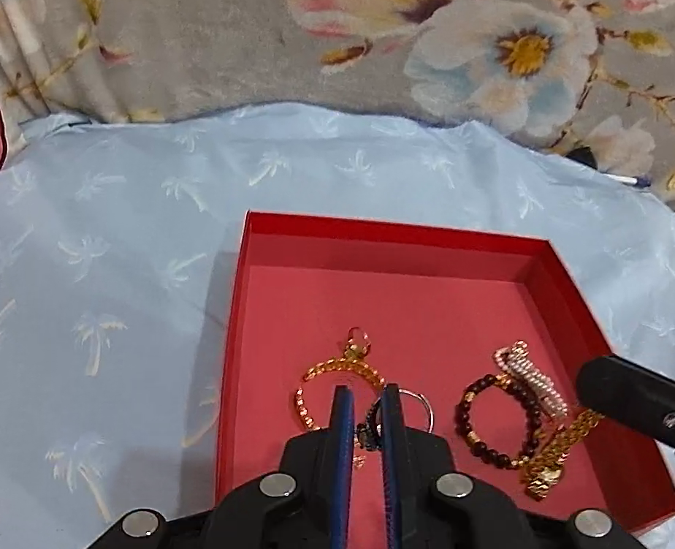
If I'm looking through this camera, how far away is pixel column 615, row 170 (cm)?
54.8 cm

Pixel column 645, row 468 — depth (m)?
0.205 m

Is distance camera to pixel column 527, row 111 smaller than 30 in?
yes

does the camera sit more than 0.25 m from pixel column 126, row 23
yes

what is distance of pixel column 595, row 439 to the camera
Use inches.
10.0 in

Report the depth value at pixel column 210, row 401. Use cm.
24.8 cm

